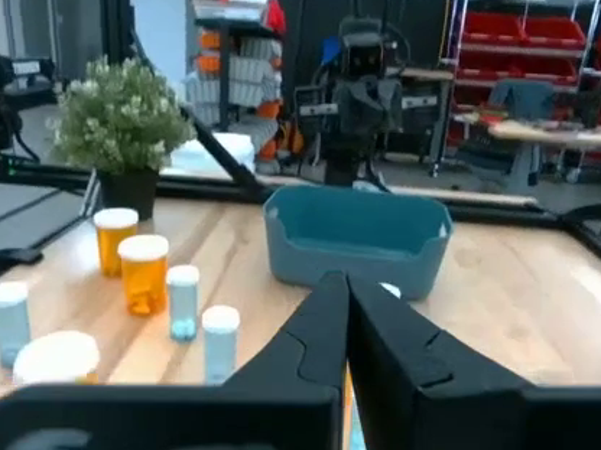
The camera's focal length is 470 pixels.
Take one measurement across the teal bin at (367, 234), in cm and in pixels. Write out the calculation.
Physical size ≈ 18.4 cm
Edge pixels: (266, 229), (444, 252)
Apparent size = √((444 - 266)² + (252 - 229)²) = 179 px
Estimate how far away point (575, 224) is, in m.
0.722
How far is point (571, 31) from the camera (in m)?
4.147
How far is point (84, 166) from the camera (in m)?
0.576
